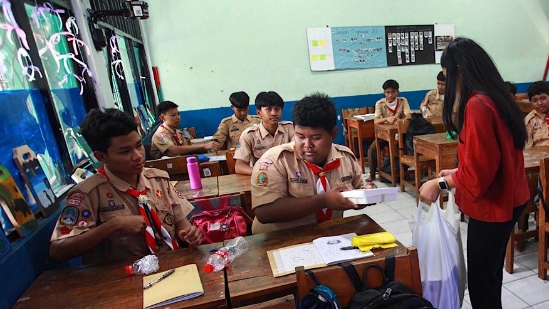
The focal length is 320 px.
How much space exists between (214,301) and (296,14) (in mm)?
5400

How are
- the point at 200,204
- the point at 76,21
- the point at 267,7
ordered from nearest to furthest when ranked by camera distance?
1. the point at 200,204
2. the point at 76,21
3. the point at 267,7

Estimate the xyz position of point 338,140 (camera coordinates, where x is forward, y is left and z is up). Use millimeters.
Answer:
(6030, -1206, 270)

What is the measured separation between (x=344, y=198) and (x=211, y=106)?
14.8ft

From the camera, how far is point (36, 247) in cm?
128

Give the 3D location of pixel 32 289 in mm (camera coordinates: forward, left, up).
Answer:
(1134, 858, -479)

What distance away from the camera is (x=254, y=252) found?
1.22 m

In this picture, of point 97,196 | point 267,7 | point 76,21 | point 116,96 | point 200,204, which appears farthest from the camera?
point 267,7

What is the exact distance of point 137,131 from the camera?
1.45m

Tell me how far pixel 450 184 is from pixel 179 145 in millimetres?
2853

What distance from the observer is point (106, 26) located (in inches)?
120

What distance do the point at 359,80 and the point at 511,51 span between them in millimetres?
3259

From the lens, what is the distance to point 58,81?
2067mm

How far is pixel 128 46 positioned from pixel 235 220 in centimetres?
341

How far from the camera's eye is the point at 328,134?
1426 mm

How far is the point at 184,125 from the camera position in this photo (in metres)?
5.49

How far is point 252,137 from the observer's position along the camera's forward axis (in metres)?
2.82

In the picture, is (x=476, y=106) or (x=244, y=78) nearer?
(x=476, y=106)

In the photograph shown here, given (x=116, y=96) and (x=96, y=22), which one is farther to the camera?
(x=116, y=96)

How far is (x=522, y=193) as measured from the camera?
4.41 ft

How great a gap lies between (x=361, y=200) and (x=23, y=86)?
1.76 meters

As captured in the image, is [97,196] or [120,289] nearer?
[120,289]

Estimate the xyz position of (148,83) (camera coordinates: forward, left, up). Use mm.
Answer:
(4940, 1934, 1099)
